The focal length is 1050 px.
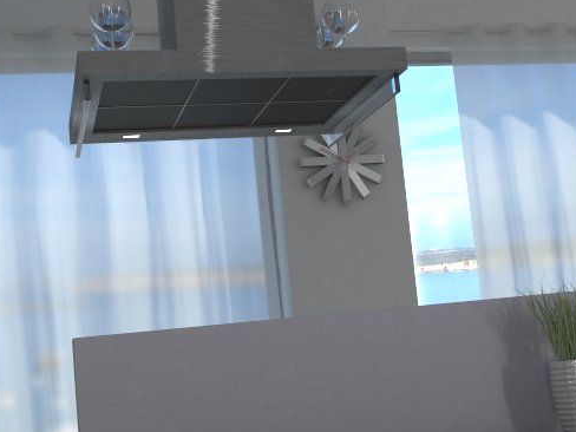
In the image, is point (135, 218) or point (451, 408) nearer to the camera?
point (451, 408)

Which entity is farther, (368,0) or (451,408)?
(368,0)

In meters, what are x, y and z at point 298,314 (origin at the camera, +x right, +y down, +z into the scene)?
(0.06, 0.55, 5.89)

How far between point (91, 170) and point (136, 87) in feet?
8.92

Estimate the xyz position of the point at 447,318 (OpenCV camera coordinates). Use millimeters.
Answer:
(469, 300, 3048)

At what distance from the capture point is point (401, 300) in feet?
19.8

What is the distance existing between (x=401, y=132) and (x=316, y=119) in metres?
2.72

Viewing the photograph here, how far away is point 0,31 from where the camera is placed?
5.79 m

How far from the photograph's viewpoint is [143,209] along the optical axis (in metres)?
5.83

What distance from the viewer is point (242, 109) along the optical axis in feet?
11.8

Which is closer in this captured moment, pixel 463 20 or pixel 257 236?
pixel 257 236

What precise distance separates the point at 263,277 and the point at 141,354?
122 inches

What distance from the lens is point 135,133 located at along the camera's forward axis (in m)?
3.78

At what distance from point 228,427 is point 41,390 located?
2.99 m

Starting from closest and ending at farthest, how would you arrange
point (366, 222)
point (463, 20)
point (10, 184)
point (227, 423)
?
1. point (227, 423)
2. point (10, 184)
3. point (366, 222)
4. point (463, 20)

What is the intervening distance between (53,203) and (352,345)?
3.18 metres

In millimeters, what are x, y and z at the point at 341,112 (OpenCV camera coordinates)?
(193, -369, 3729)

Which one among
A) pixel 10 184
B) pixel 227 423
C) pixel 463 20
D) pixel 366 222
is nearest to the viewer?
pixel 227 423

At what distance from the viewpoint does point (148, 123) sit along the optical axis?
3674 mm

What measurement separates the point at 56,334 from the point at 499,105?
2.99 m

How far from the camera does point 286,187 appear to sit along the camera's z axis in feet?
19.7

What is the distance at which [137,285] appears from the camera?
19.0 feet

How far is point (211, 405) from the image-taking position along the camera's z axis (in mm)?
2857
